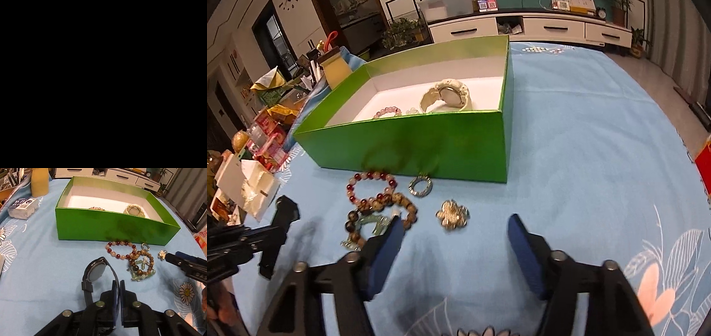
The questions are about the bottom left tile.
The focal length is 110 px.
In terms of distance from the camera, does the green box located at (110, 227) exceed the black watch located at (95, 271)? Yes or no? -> Yes.
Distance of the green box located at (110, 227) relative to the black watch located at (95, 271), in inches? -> Close to 3.9 inches.
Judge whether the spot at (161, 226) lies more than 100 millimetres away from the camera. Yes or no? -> Yes.
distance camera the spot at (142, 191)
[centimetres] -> The depth is 31.9 centimetres.
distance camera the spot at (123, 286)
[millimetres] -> Somewhere near 105 millimetres.
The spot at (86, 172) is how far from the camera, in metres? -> Looks like 1.346 metres.
